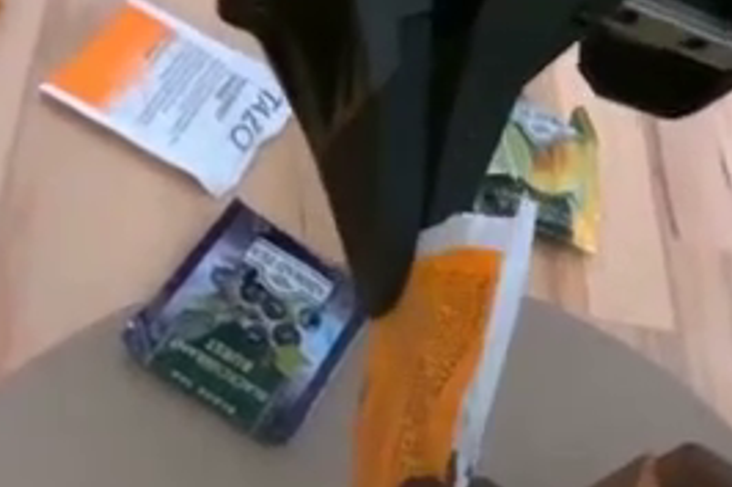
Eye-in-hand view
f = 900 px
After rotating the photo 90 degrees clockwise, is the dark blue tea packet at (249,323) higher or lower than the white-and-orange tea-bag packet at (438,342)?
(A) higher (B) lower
(A)
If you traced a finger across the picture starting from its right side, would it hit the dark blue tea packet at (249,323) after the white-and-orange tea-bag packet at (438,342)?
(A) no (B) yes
(B)
